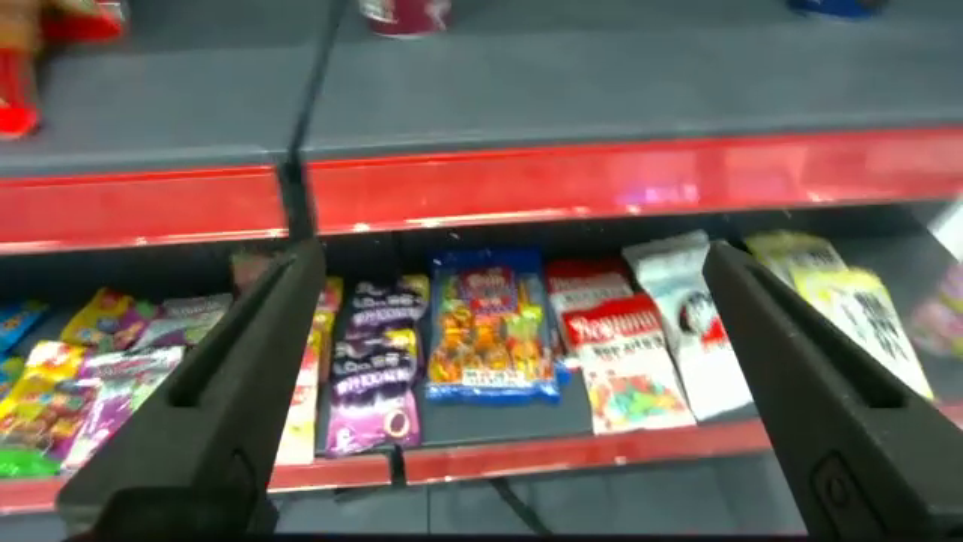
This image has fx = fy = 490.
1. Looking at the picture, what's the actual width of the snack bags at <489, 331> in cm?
15.5
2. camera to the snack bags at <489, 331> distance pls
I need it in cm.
62.8
